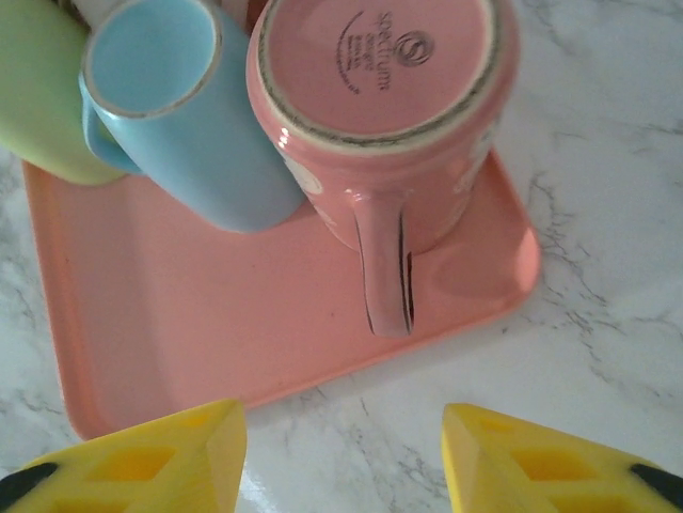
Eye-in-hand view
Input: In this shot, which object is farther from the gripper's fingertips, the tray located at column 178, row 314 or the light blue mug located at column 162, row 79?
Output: the tray
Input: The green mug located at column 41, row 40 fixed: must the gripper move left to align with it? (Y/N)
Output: Y
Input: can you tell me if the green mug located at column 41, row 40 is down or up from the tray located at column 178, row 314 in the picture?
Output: up
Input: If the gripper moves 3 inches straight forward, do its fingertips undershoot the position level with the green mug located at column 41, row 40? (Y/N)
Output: Y
